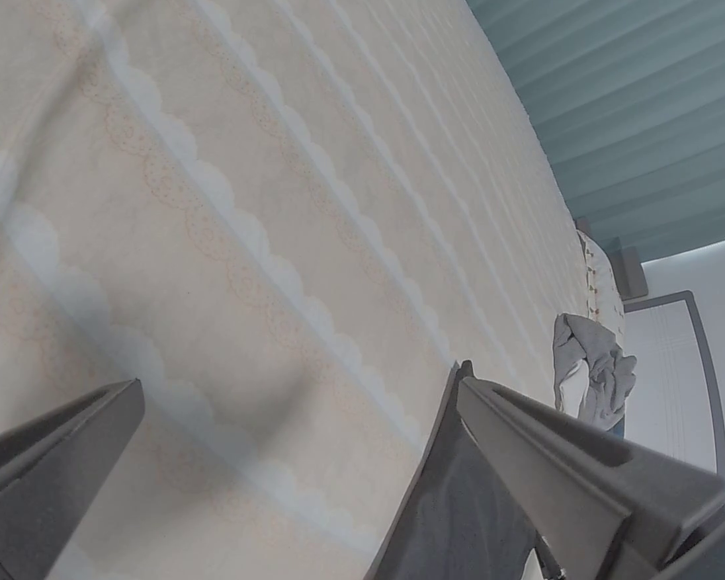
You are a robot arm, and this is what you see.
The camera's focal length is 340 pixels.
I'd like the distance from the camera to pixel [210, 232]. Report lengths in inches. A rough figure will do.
about 5 in
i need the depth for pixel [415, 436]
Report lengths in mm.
about 238 mm
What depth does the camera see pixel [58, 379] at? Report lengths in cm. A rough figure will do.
about 9 cm
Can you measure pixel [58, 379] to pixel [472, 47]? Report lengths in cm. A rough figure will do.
about 91 cm
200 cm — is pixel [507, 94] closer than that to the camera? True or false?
true
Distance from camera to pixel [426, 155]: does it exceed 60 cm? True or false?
false
